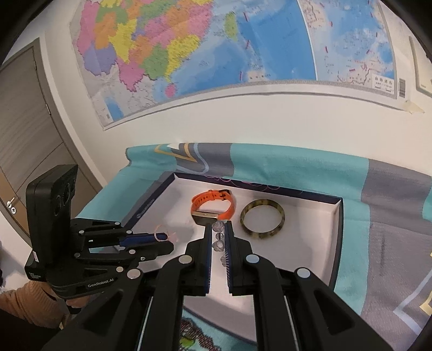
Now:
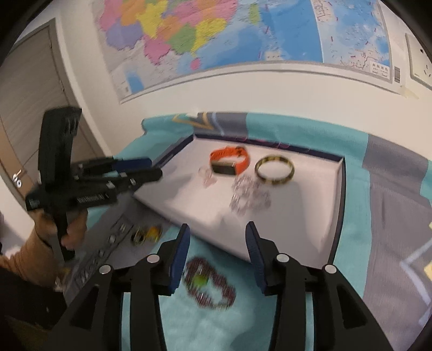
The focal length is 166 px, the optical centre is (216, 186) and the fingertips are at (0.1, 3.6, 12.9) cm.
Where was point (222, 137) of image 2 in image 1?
[204, 176]
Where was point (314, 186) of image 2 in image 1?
[307, 237]
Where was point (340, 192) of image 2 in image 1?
[336, 241]
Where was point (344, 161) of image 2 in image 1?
[342, 202]
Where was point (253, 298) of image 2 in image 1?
out of view
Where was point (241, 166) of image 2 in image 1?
[225, 216]
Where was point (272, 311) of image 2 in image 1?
out of view
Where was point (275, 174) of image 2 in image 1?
[263, 225]
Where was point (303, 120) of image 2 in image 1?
[295, 149]
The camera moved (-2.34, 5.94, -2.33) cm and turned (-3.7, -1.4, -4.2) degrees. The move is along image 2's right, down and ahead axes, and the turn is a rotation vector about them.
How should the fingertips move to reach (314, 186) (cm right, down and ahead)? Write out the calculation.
In image 1: (307, 237)
Lens distortion: too large to triangulate
Depth ≈ 20.3 cm
Right of the camera ≈ 13.7 cm
Down from the camera ≈ 0.0 cm
Offset = (right, down, depth) - fingertips = (13.7, 0.0, 20.3) - (0.1, 3.6, 12.9) = (13.6, -3.6, 7.4) cm
If I closed now, would that point be between the fingertips? no
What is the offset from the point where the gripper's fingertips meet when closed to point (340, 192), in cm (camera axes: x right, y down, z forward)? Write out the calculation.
In image 1: (336, 241)
Lens distortion: too large to triangulate
Depth ≈ 16.8 cm
Right of the camera ≈ 15.7 cm
Down from the camera ≈ 0.8 cm
Offset = (right, down, depth) - fingertips = (15.7, 0.8, 16.8) - (0.1, 3.6, 12.9) = (15.6, -2.8, 3.9) cm
If I closed now, would that point be between the fingertips? no
